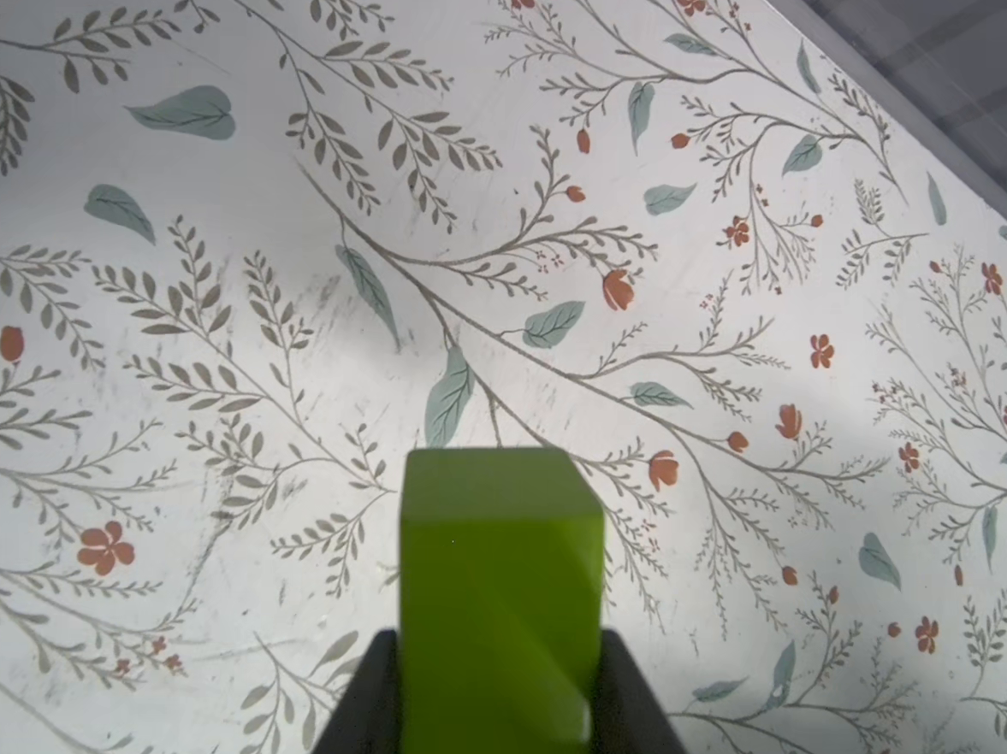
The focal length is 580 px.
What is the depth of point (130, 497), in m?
0.173
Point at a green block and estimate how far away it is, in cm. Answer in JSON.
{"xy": [502, 510], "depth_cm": 8.1}
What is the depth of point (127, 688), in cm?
16.7
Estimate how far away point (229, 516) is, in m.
0.182
